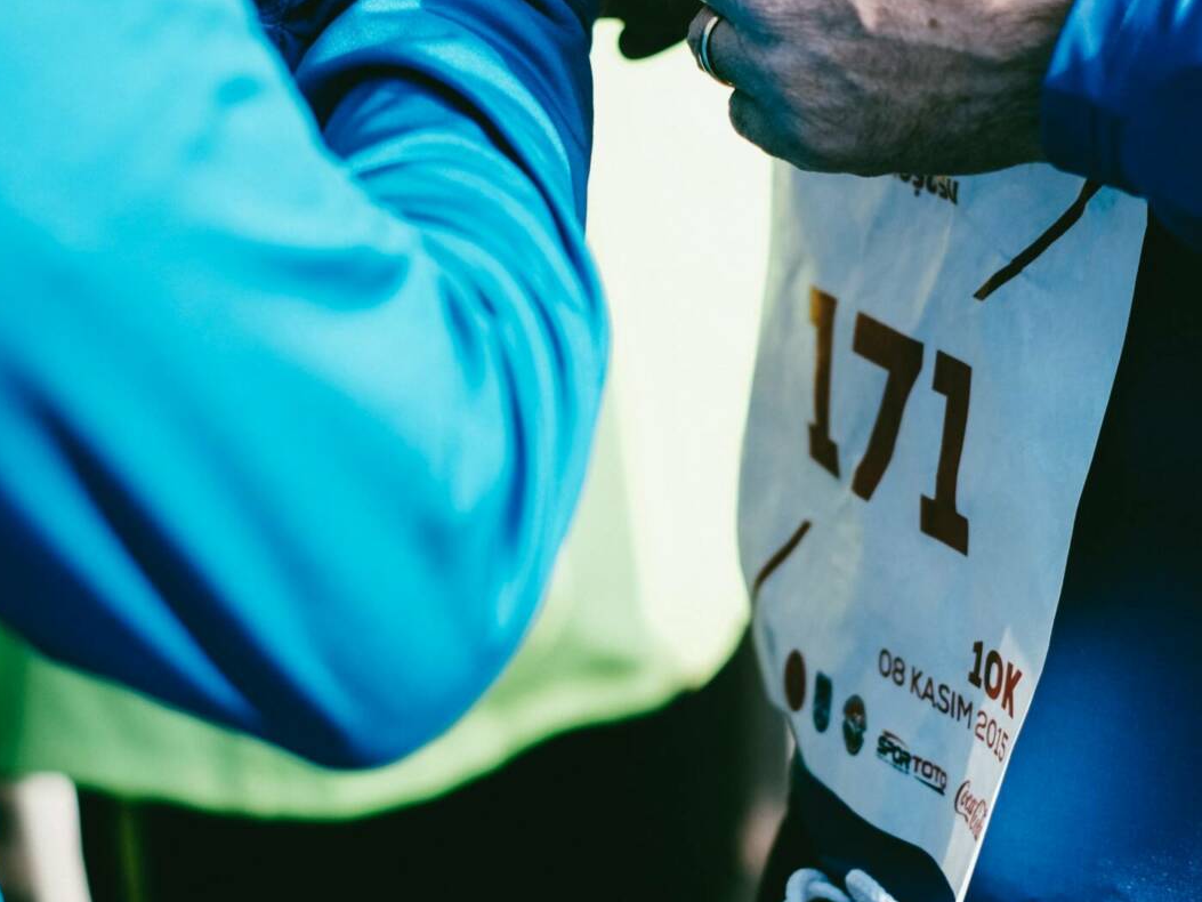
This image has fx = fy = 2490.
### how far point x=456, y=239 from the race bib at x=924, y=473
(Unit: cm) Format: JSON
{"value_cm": 22.3}

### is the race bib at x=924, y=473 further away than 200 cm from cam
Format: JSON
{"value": false}

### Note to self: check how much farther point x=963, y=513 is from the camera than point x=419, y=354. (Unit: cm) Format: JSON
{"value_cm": 18.7}

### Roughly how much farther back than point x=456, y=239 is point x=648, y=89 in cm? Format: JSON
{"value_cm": 50.3}

